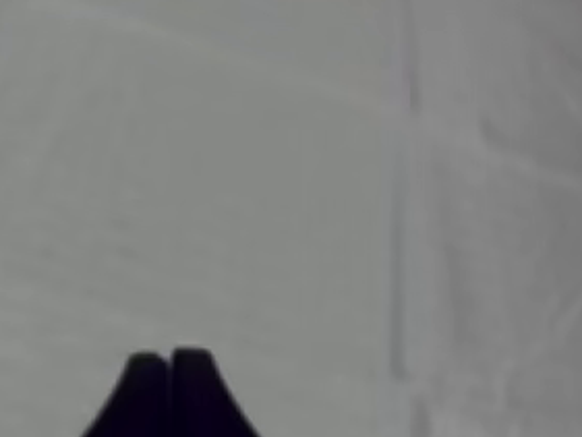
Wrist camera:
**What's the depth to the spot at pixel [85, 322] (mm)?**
297 mm

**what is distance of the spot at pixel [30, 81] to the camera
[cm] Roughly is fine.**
37 cm

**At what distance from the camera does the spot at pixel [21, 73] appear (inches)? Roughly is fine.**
15 in

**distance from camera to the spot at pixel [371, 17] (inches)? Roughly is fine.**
20 in

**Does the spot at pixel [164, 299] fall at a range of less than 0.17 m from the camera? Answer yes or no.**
no

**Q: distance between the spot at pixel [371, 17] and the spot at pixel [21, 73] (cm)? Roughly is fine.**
24 cm

